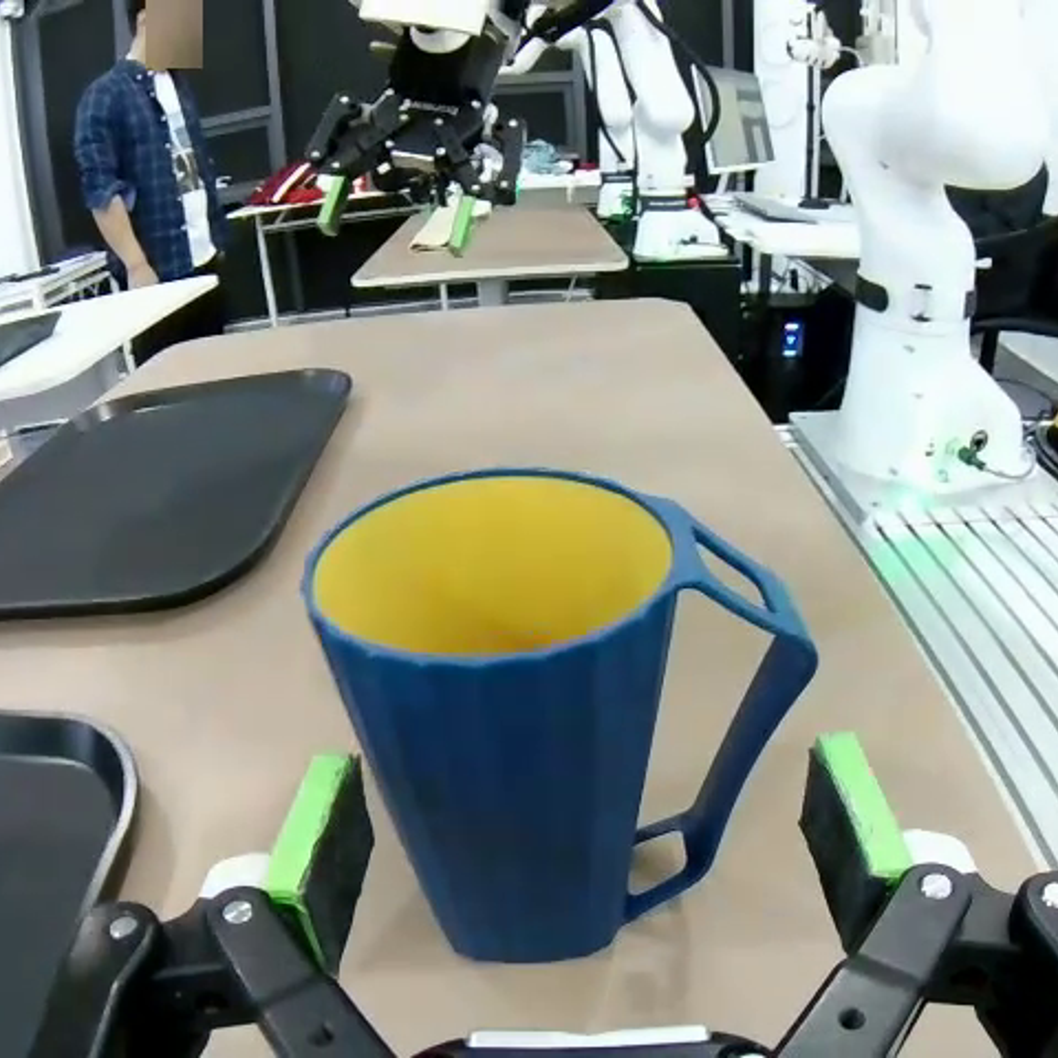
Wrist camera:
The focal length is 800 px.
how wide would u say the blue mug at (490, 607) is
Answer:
Best guess: 9.5 cm.
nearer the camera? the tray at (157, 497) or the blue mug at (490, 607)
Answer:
Going with the blue mug.
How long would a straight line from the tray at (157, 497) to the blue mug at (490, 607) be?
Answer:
roughly 37.0 cm
